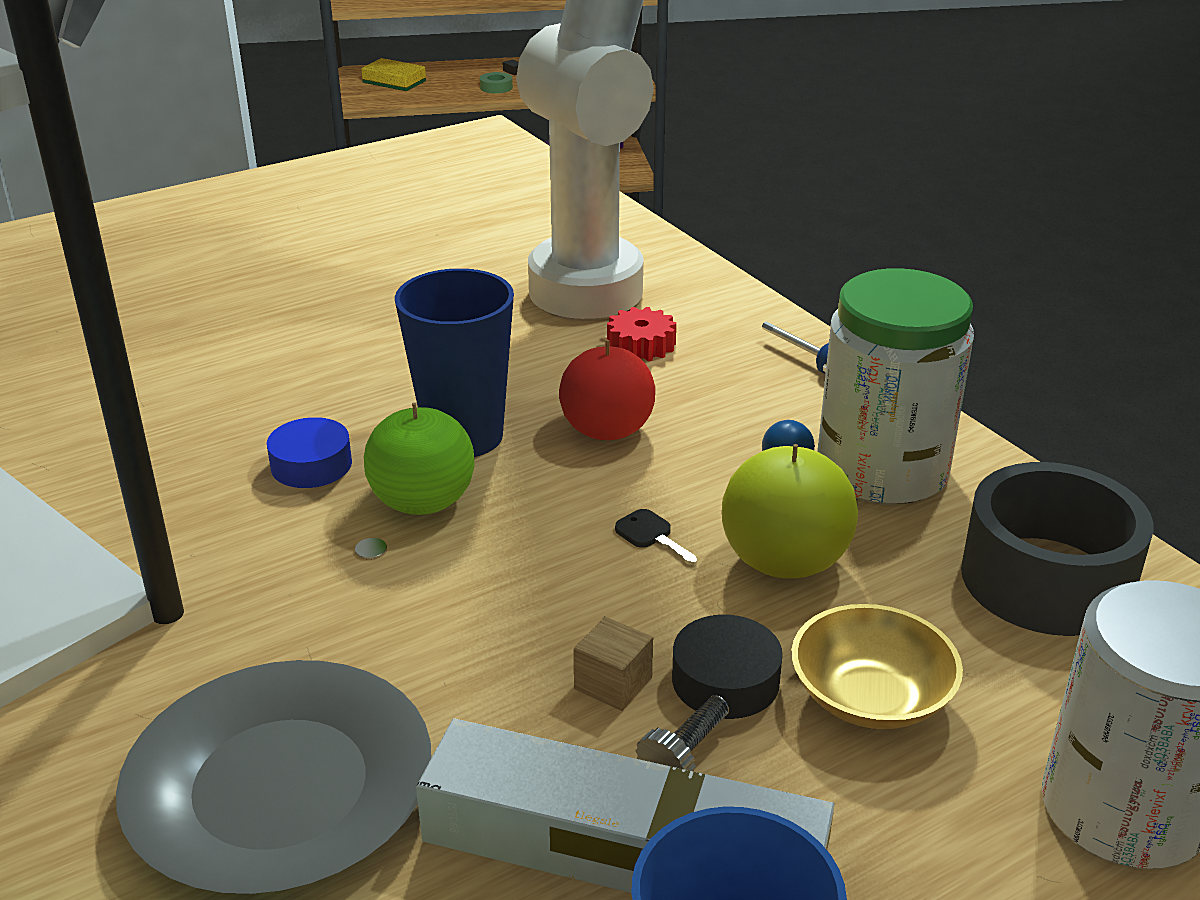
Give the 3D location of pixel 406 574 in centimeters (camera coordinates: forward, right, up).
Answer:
(78.2, -10.9, -7.0)

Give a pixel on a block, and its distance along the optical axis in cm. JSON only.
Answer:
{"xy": [613, 663], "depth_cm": 68.0}

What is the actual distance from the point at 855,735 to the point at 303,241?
66.6cm

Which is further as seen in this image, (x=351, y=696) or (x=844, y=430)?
(x=844, y=430)

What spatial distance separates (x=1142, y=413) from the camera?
228.0 cm

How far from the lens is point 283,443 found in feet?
2.812

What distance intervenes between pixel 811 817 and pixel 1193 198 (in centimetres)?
276.9

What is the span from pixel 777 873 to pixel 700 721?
0.440 feet

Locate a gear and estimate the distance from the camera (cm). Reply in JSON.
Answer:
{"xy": [642, 332], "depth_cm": 97.7}

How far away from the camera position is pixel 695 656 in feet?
2.283

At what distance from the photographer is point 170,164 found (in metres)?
1.746

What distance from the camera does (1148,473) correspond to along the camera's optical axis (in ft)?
7.015

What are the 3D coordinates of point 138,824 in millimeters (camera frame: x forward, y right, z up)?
(617, -205, -167)

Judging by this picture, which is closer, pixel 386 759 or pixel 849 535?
pixel 386 759

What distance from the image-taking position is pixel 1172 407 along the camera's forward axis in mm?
2295

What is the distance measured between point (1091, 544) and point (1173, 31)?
364.7cm

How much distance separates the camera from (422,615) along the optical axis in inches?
29.66

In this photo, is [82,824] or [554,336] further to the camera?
[554,336]

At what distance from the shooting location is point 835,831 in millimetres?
630
